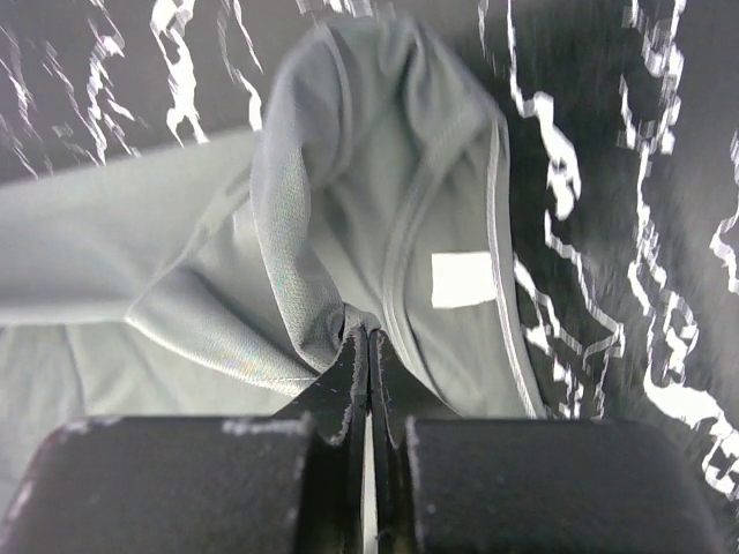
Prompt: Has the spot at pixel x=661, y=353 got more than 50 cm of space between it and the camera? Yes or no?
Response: no

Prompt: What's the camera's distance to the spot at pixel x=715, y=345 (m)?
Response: approx. 0.197 m

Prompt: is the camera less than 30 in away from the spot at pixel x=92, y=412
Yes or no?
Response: yes

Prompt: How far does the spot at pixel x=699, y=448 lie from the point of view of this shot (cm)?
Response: approx. 20.8 cm

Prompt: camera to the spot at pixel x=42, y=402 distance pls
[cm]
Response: approx. 35.7 cm

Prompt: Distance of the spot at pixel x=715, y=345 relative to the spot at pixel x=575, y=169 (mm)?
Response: approx. 99 mm

